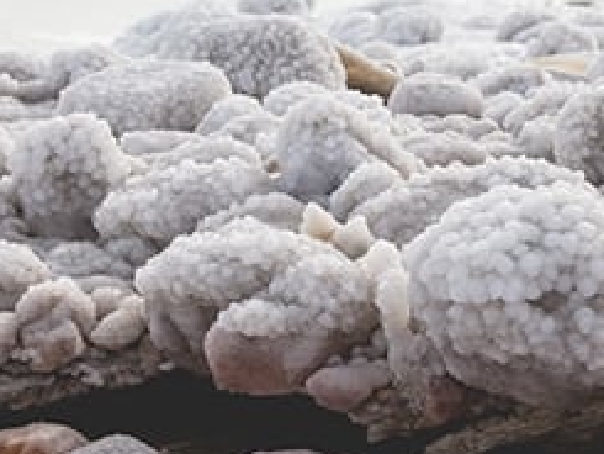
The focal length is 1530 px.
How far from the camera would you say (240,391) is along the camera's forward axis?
69.4 inches

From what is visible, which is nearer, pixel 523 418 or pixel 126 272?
pixel 523 418

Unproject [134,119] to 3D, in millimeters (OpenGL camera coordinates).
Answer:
(-315, 201, -2859)

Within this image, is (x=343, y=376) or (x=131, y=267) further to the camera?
(x=131, y=267)

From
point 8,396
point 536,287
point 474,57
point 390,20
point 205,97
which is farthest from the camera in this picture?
point 390,20

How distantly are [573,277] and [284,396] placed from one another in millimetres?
416

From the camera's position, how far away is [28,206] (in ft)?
7.45

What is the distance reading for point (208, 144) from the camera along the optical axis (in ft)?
8.27

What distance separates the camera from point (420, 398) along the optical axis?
166 cm

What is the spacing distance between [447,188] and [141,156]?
76 cm

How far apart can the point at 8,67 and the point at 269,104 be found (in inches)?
40.9

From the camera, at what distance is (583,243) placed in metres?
1.54

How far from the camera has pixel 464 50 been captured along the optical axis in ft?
14.2

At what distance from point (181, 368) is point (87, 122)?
563mm

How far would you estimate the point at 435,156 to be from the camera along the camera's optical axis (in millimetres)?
2568

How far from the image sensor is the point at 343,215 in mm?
2172

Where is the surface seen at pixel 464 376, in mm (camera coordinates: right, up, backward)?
(168, -154, -1606)

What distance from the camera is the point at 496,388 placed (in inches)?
63.2

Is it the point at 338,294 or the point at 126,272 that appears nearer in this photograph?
the point at 338,294

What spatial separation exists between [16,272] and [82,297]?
0.37 ft

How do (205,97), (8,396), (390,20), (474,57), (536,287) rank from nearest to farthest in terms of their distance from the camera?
(536,287)
(8,396)
(205,97)
(474,57)
(390,20)

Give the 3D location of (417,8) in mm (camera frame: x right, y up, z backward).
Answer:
(411, 775, -5417)

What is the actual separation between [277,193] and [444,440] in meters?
0.65
